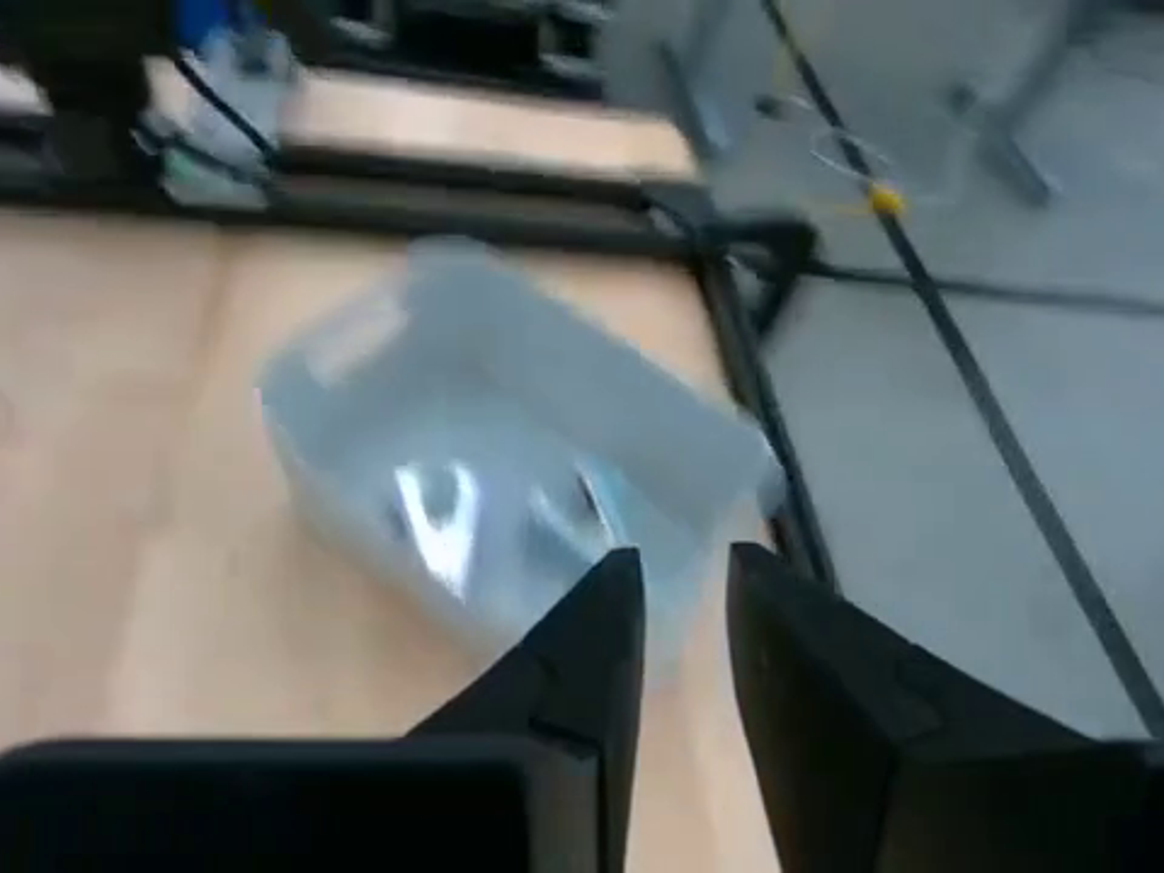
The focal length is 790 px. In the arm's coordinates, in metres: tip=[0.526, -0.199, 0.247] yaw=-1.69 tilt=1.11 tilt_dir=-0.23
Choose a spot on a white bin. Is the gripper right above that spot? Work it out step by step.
White bin: at (452, 372)
Going straight down, the gripper lands: below the image
Error right in the image ≈ -0.048 m
Error up in the image ≈ 0.257 m
Image right, in the arm's axes = (cos(yaw), sin(yaw)) = (cos(-1.69), sin(-1.69)) = (-0.119, -0.993)
Image up, in the arm's axes = (-sin(yaw), cos(yaw)) = (0.993, -0.119)
Move = error right * image right + error up * image up = -0.048 * (-0.119, -0.993) + 0.257 * (0.993, -0.119) = (0.261, 0.017) m
Goal = tip + move = (0.526, -0.199) + (0.261, 0.017) = (0.787, -0.182) m
Length of the move = sqrt(0.261^2 + 0.017^2) = 0.262 m
Lined up (within 0.02 m)? 0.262 >= 0.02, so no
